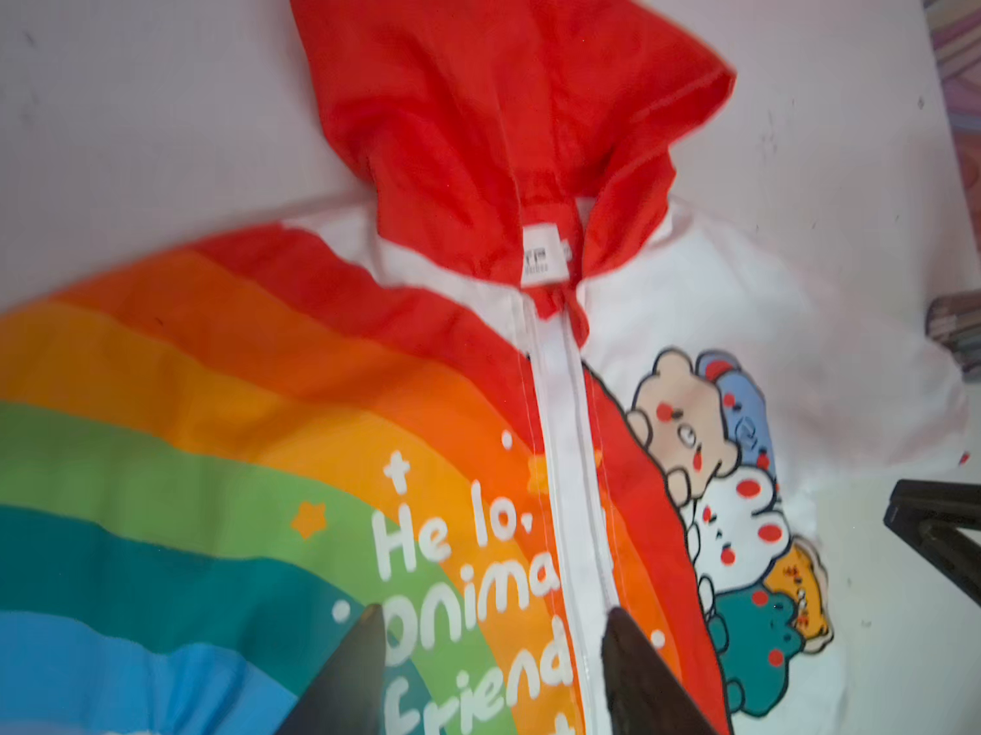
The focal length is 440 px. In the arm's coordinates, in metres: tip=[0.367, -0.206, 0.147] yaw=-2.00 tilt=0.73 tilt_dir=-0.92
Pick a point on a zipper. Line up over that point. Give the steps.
Zipper: at (579, 518)
Where the gripper would land: (387, 538)
Offset right in the picture ≈ 0.109 m
Offset up in the picture ≈ 0.003 m
Picture right, in the arm's axes = (cos(yaw), sin(yaw)) = (cos(-2.00), sin(-2.00)) = (-0.416, -0.909)
Picture up, in the arm's axes = (-sin(yaw), cos(yaw)) = (0.909, -0.416)
Move = offset right * picture right + offset up * picture up = 0.109 * (-0.416, -0.909) + 0.003 * (0.909, -0.416) = (-0.043, -0.100) m
Goal = tip + move = (0.367, -0.206) + (-0.043, -0.100) = (0.324, -0.306) m
Distance to move = sqrt((-0.043)^2 + (-0.100)^2) = 0.109 m
Lined up before the move (within 0.02 m)? 0.109 >= 0.02, so no
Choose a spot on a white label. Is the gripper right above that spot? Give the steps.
White label: at (544, 248)
Where the gripper would land: (387, 538)
Offset right in the picture ≈ 0.086 m
Offset up in the picture ≈ 0.149 m
Picture right, in the arm's axes = (cos(yaw), sin(yaw)) = (cos(-2.00), sin(-2.00)) = (-0.416, -0.909)
Picture up, in the arm's axes = (-sin(yaw), cos(yaw)) = (0.909, -0.416)
Move = offset right * picture right + offset up * picture up = 0.086 * (-0.416, -0.909) + 0.149 * (0.909, -0.416) = (0.100, -0.140) m
Goal = tip + move = (0.367, -0.206) + (0.100, -0.140) = (0.467, -0.346) m
Distance to move = sqrt(0.100^2 + (-0.140)^2) = 0.172 m
Lined up (within 0.02 m)? 0.172 >= 0.02, so no
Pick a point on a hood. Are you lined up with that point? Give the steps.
Hood: at (487, 147)
Where the gripper would land: (387, 538)
Offset right in the picture ≈ 0.040 m
Offset up in the picture ≈ 0.182 m
Picture right, in the arm's axes = (cos(yaw), sin(yaw)) = (cos(-2.00), sin(-2.00)) = (-0.416, -0.909)
Picture up, in the arm's axes = (-sin(yaw), cos(yaw)) = (0.909, -0.416)
Move = offset right * picture right + offset up * picture up = 0.040 * (-0.416, -0.909) + 0.182 * (0.909, -0.416) = (0.149, -0.112) m
Goal = tip + move = (0.367, -0.206) + (0.149, -0.112) = (0.516, -0.318) m
Distance to move = sqrt(0.149^2 + (-0.112)^2) = 0.186 m
Lined up (within 0.02 m)? 0.186 >= 0.02, so no
